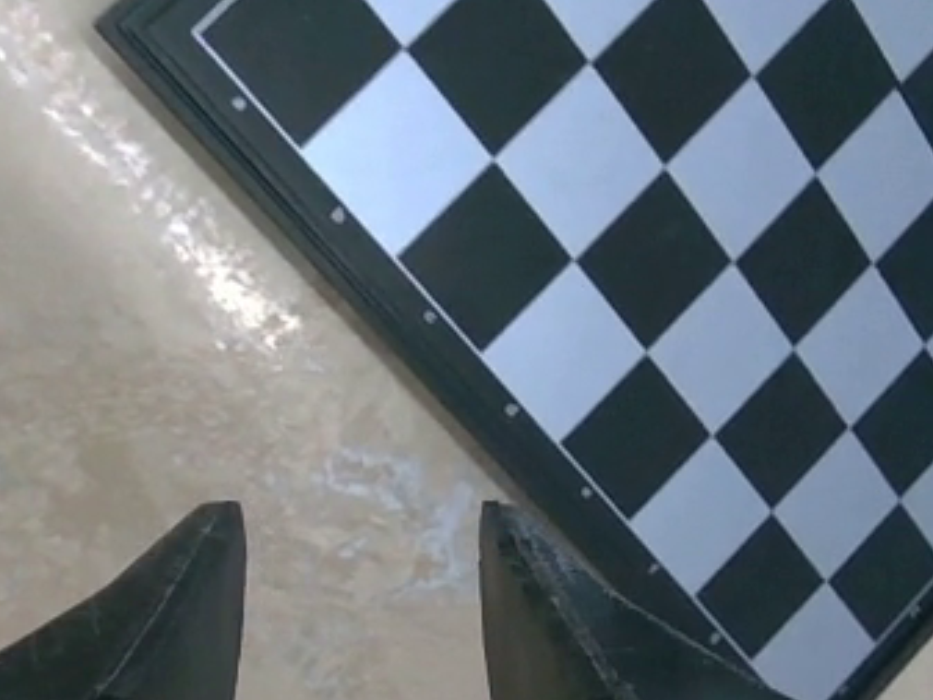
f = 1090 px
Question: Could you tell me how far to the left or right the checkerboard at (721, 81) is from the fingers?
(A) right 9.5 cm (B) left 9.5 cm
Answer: (A) right 9.5 cm

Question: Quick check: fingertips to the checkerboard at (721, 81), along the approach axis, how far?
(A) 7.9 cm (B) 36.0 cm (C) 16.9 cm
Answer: (C) 16.9 cm

